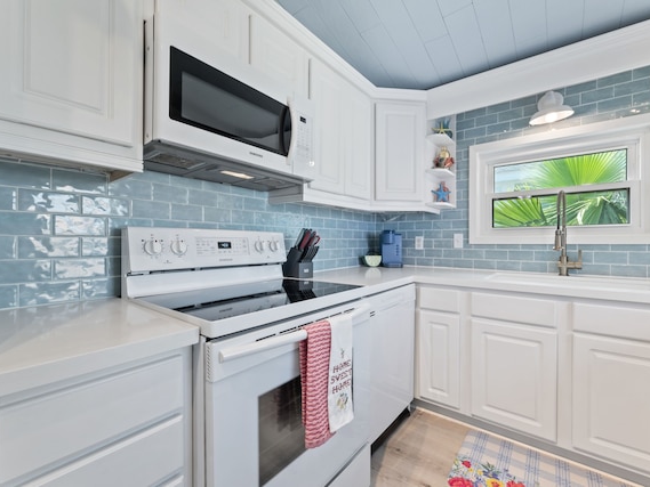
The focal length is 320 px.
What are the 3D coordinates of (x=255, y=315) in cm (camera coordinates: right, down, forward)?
(-21, 22, 97)

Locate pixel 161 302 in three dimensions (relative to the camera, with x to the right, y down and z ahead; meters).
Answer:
(-0.59, 0.21, 1.16)

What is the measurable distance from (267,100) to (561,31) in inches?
69.2

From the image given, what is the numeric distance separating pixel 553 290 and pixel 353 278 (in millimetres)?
1043

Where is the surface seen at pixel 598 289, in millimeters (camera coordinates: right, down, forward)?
(1331, 222, 1502)

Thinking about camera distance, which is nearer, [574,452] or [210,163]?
[210,163]

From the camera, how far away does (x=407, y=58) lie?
2.06m

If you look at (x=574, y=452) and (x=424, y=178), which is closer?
(x=574, y=452)

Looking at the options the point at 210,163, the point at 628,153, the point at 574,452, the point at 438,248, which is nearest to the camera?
the point at 210,163

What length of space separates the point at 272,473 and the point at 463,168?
7.72 ft

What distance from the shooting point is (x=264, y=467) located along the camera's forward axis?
995 millimetres

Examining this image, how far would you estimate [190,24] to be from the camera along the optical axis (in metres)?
1.20

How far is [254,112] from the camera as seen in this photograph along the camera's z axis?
135cm

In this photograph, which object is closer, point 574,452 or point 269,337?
point 269,337

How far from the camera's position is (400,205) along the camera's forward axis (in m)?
2.35

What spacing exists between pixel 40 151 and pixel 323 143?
4.27 ft

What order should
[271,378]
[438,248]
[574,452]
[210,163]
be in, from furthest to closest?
1. [438,248]
2. [574,452]
3. [210,163]
4. [271,378]

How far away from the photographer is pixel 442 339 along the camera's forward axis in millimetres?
1965

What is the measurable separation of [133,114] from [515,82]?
2.26 metres

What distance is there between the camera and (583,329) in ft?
5.01

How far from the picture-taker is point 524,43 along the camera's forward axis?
190 cm

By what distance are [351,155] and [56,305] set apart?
1.68m

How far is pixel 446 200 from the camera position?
2447 mm
